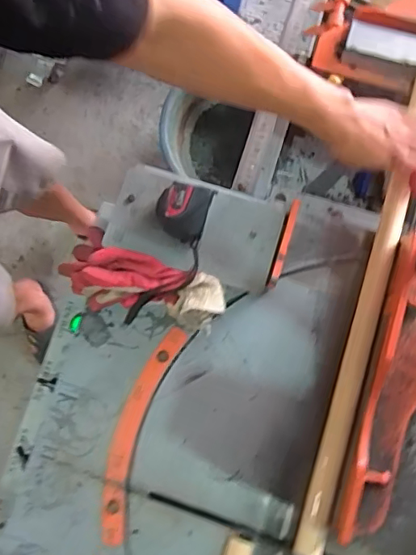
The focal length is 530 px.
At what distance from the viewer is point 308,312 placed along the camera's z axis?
65.0cm

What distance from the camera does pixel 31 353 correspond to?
1372 mm

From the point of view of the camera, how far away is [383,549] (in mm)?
626

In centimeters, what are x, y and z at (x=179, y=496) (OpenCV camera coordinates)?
(-3.3, 24.9, 64.1)

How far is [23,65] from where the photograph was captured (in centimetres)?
147.9

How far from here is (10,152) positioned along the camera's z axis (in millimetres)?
759

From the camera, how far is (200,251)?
0.634m

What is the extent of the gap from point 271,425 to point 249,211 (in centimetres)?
25.3

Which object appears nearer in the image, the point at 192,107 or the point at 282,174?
the point at 282,174

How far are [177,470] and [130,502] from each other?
0.207 ft

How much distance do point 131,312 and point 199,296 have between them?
0.305 feet

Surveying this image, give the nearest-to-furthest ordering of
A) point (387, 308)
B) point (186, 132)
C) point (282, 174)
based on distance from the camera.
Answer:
point (387, 308)
point (282, 174)
point (186, 132)

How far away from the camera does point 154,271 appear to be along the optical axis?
0.629 metres

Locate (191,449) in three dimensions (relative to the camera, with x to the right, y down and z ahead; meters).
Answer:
(-0.020, 0.199, 0.648)

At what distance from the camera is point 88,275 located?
2.027 feet

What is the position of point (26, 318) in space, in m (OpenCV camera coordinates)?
(-0.444, 0.096, 1.312)

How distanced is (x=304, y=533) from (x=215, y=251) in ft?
1.059

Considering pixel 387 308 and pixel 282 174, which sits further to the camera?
pixel 282 174

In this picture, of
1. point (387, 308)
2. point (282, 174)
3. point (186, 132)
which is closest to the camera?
point (387, 308)

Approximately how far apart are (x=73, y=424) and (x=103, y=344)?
10.0 centimetres

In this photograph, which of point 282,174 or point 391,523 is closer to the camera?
point 391,523

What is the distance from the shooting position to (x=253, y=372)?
0.651 meters

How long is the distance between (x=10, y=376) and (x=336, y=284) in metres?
1.015
